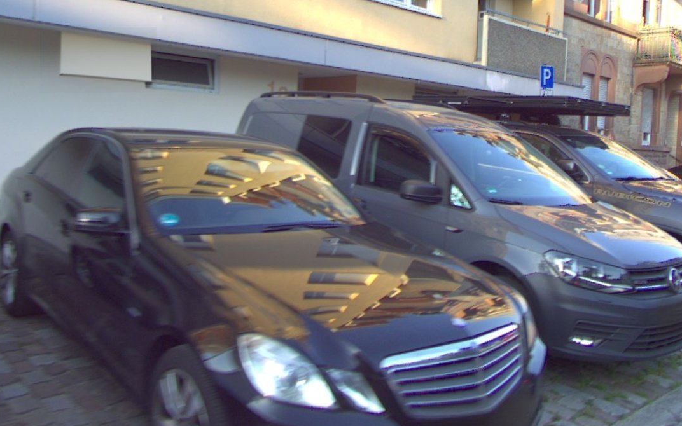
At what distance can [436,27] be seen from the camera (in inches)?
498

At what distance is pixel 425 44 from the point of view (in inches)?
491

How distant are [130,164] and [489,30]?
1089cm

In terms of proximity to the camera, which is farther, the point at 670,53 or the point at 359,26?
the point at 670,53

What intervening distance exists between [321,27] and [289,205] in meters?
7.17

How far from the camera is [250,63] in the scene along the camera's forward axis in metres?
9.79

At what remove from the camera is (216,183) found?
4.79 m

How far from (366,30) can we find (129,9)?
193 inches

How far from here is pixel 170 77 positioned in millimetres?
8954

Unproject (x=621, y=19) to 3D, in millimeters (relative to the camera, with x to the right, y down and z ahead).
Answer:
(8153, -5444, 18469)

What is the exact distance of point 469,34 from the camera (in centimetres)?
1340

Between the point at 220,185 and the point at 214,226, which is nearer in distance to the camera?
the point at 214,226

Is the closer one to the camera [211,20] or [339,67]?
[211,20]

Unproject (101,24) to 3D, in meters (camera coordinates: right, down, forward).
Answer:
(-2.89, -2.18, 7.33)

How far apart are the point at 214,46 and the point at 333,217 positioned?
516cm

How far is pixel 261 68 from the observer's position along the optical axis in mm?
9935

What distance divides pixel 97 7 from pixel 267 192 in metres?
4.00

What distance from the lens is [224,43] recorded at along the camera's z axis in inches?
336

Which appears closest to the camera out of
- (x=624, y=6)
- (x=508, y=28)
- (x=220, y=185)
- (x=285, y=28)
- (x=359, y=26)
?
(x=220, y=185)

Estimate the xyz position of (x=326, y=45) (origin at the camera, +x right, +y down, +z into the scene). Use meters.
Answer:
(-0.24, -2.53, 9.78)

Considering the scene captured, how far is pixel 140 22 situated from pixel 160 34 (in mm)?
288

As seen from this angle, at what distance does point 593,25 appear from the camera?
57.1 feet

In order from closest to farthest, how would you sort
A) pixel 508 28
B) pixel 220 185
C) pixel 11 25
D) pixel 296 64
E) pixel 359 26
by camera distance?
pixel 220 185 → pixel 11 25 → pixel 296 64 → pixel 359 26 → pixel 508 28
